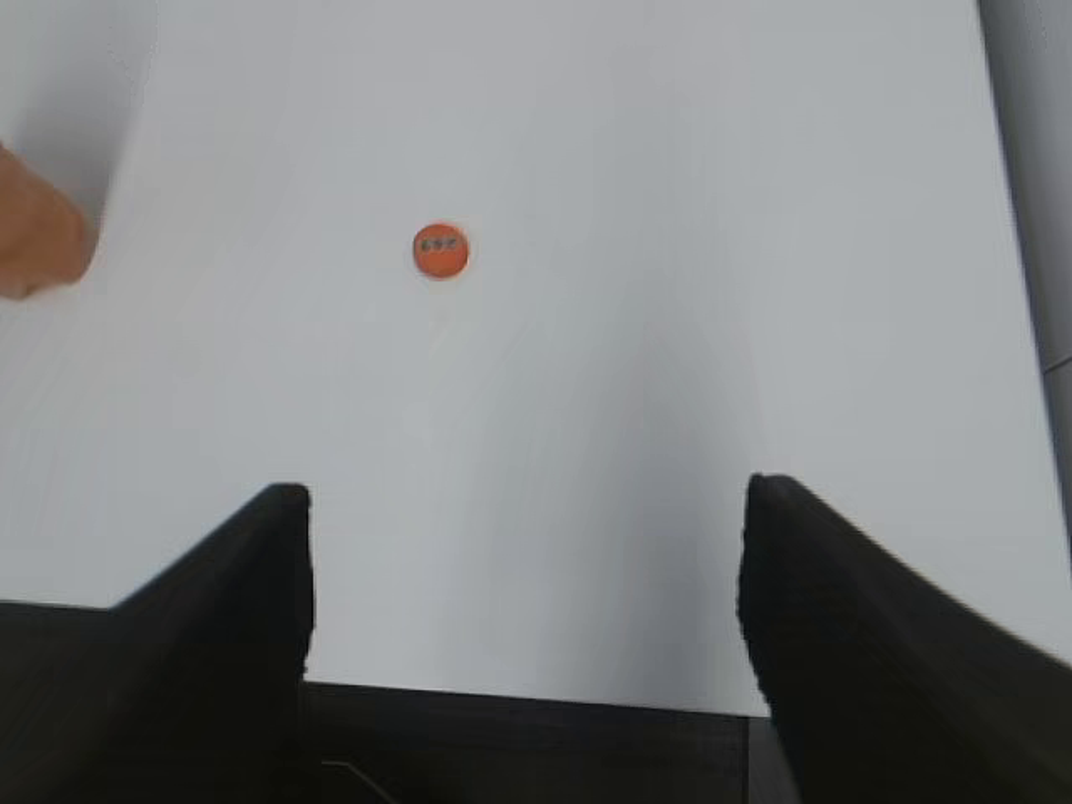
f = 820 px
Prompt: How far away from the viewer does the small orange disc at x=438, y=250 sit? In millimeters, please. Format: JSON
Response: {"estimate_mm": 445}

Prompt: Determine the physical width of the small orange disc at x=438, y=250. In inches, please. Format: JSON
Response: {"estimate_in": 1.2}

